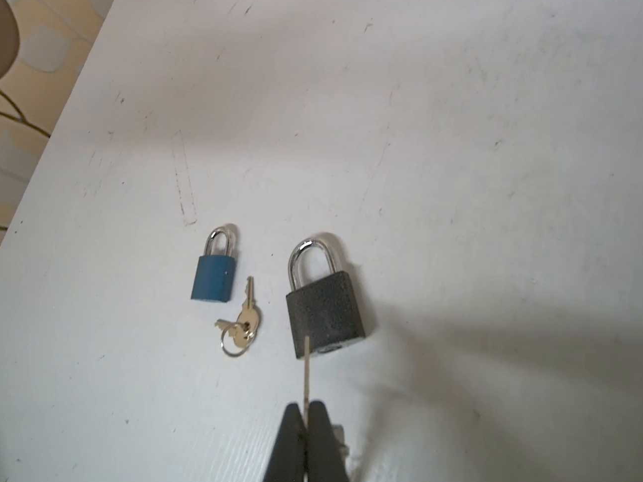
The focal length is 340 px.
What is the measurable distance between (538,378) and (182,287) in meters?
0.189

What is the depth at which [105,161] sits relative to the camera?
0.320 meters

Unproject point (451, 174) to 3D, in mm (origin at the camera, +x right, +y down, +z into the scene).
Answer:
(57, -28, 149)

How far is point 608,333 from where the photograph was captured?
0.363 ft

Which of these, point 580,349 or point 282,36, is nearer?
point 580,349

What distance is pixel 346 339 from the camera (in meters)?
0.141

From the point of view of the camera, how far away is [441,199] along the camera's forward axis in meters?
0.148

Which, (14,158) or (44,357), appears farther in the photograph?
(14,158)

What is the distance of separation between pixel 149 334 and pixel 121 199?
0.129m

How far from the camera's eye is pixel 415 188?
6.11 inches

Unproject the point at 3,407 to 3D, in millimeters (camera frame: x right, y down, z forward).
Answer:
(-275, 135, 282)

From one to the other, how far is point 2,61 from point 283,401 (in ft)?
1.865

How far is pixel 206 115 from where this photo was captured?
25.5 cm

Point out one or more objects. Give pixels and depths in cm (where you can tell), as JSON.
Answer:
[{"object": "grey padlock", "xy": [326, 314], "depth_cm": 14.8}, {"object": "blue padlock", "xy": [213, 278], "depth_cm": 19.0}, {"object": "key", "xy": [306, 368]}, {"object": "desk", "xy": [489, 145], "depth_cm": 14.4}]

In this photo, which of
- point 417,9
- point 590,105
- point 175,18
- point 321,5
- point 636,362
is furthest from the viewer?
point 175,18

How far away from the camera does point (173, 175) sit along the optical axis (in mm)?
254

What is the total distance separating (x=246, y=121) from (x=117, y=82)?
0.241 meters

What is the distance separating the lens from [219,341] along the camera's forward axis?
18.6cm
